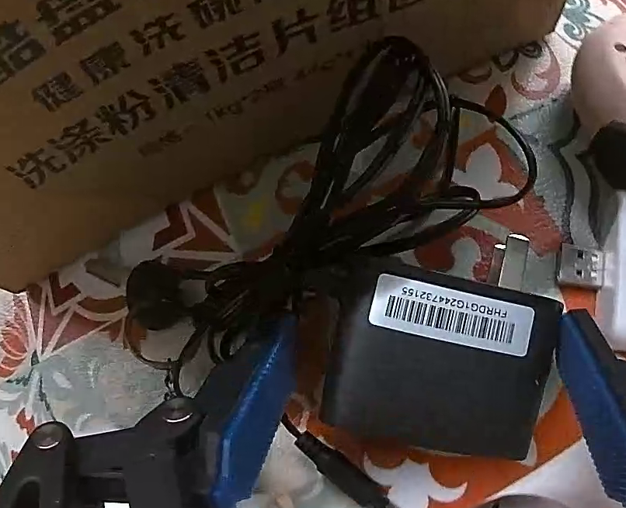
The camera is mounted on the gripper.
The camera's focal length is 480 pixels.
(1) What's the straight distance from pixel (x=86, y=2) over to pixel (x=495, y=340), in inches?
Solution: approx. 4.3 inches
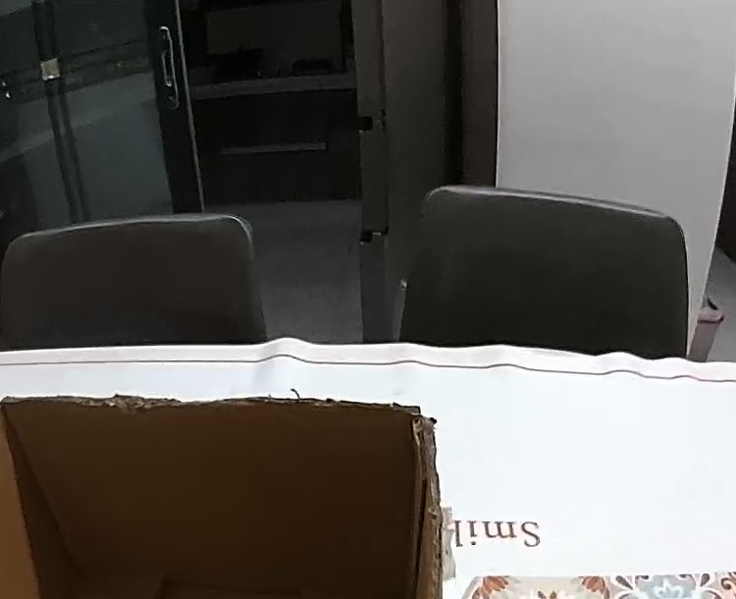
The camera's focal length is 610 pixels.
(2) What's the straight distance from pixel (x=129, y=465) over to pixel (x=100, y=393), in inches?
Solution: approx. 11.7 inches
